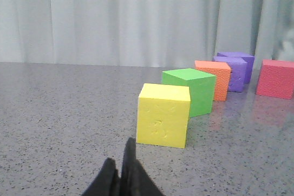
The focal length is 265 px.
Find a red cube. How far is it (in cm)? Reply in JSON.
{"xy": [276, 78], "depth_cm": 50.2}
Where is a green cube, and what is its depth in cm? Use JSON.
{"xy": [201, 95], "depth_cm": 40.9}
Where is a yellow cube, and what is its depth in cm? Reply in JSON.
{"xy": [162, 115], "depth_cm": 31.2}
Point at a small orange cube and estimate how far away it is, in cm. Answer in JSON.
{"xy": [215, 79], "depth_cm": 41.3}
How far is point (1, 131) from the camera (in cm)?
35.7
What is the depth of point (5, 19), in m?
0.72
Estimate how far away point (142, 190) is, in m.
0.09
